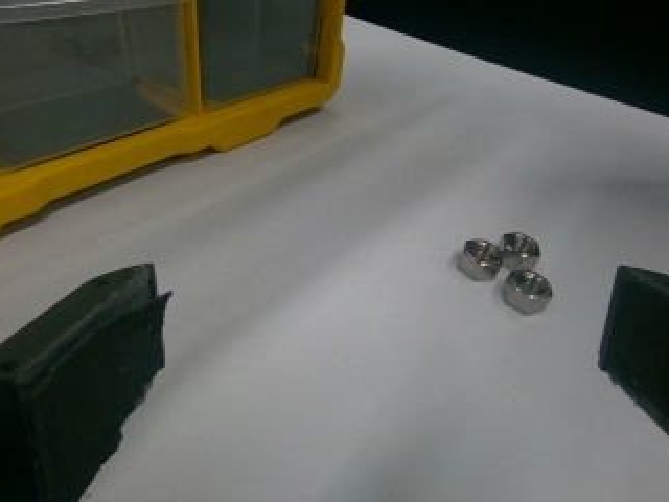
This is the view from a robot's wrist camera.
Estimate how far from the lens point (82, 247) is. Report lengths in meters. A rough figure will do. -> Approximately 0.22 m.
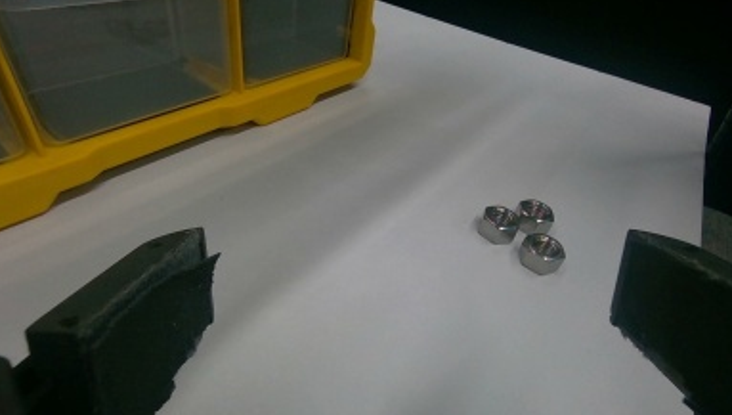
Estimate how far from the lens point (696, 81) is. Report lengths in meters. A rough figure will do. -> Approximately 1.02 m.
